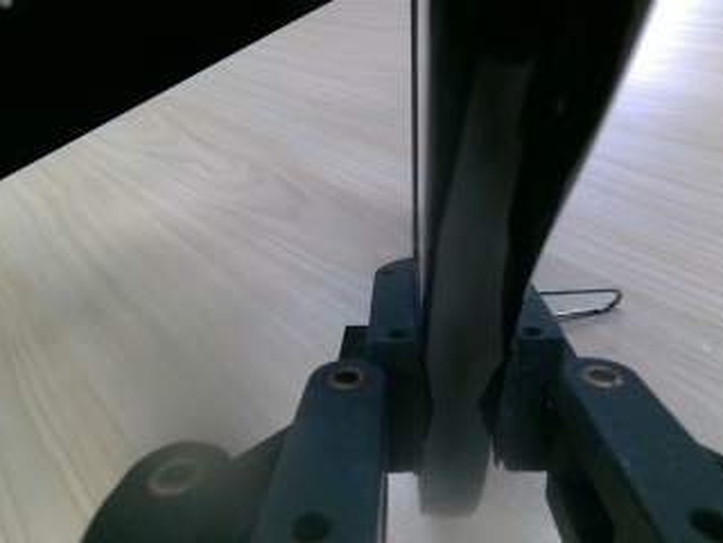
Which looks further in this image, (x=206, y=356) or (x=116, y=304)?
(x=116, y=304)

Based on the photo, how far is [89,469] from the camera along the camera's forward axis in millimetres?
214

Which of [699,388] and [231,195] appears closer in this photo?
[699,388]

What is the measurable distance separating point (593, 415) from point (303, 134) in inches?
13.20

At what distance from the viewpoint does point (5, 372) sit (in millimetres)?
270

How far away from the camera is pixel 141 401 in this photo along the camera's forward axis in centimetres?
23.2

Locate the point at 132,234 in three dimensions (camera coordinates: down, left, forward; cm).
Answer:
(-2.4, 14.8, 33.2)

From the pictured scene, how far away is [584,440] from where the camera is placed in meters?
0.062

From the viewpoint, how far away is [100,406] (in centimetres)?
23.6

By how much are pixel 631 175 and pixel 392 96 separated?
0.191 meters

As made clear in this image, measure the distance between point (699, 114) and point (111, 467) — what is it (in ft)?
1.147

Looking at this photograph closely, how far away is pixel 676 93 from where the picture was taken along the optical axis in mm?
287

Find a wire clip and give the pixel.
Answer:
(584, 302)

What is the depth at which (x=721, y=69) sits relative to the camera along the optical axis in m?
0.292

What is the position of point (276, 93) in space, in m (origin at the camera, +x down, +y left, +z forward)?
(-0.152, 0.071, 0.429)

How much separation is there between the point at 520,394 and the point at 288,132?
33.4 cm

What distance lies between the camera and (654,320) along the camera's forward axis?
0.190m

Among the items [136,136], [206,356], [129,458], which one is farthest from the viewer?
[136,136]
